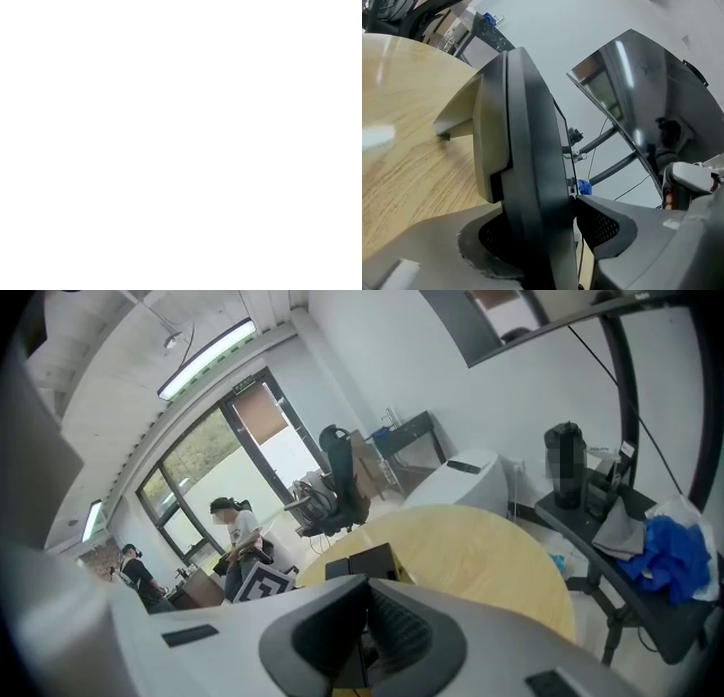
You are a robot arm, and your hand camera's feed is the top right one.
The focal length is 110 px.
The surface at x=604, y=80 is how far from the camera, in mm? Looks like 509 millimeters.
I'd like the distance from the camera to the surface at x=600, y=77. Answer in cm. Estimated at 51.9 centimeters.
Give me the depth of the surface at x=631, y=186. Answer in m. Its depth is about 0.687 meters.
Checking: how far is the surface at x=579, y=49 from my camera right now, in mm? About 702 millimeters from the camera.
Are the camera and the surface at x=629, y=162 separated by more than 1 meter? no
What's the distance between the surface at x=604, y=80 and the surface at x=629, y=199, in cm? About 90.8 centimeters.
